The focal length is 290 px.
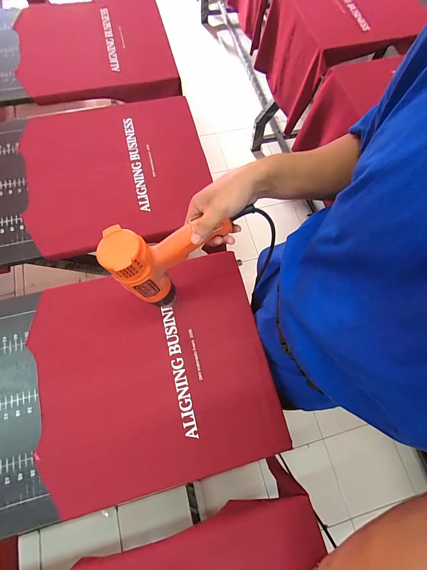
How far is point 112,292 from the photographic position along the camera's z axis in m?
0.57

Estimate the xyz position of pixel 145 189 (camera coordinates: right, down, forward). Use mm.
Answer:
(-163, -229, 683)

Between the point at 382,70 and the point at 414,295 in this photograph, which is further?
the point at 382,70

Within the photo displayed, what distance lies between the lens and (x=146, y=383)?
20.82 inches

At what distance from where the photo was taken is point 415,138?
0.762ft

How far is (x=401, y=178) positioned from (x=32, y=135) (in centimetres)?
82.6

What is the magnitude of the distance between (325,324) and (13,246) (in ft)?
2.11

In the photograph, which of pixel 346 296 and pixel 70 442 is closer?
pixel 346 296

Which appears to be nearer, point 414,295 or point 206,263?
point 414,295

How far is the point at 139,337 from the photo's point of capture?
556 mm

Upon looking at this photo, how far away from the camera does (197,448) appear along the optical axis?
49.9cm

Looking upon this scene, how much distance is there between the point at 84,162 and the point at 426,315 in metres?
0.77

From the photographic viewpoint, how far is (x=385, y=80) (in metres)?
0.89

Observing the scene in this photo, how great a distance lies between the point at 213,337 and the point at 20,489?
1.333 feet

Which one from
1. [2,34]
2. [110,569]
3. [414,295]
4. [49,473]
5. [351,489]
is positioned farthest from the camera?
[351,489]

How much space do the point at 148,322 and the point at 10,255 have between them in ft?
1.10

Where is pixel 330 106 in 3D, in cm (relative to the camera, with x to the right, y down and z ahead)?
(39.2, -59.6, 95.2)

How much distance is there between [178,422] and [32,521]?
27.1cm

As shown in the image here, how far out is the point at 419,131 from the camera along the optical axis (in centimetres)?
23.1

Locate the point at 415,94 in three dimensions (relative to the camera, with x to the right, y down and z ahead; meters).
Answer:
(0.174, -0.165, 0.246)

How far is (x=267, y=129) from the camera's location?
200.7cm

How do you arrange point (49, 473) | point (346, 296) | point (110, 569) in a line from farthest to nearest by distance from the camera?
point (49, 473)
point (110, 569)
point (346, 296)

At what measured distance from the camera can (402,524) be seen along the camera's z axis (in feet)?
1.03
